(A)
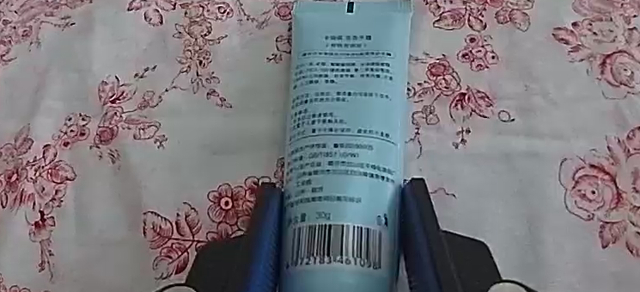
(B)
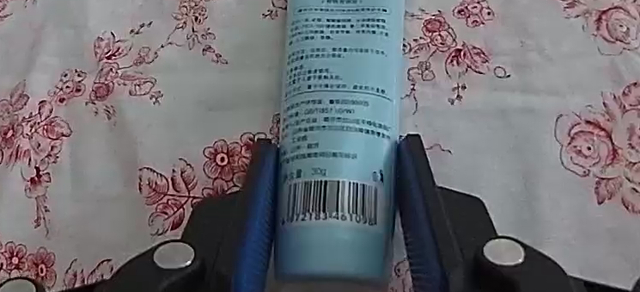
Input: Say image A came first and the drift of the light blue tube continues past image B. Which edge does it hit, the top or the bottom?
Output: The top
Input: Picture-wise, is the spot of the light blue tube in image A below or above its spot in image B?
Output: Below
